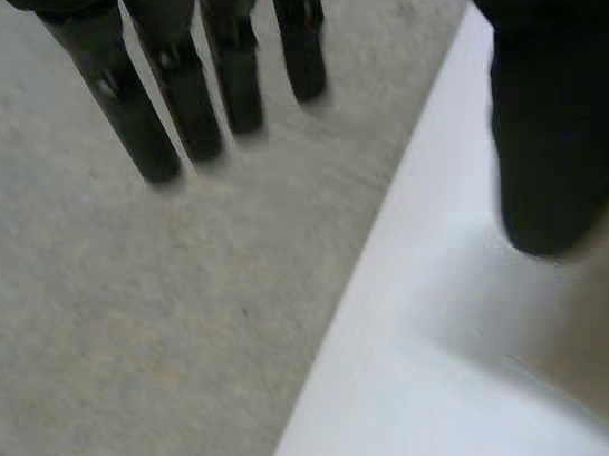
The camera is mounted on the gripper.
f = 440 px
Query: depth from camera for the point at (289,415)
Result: 50.5 cm
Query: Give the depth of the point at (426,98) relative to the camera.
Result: 55.2 cm
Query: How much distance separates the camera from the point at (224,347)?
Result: 49.9 cm
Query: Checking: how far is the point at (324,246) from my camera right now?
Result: 52.3 cm
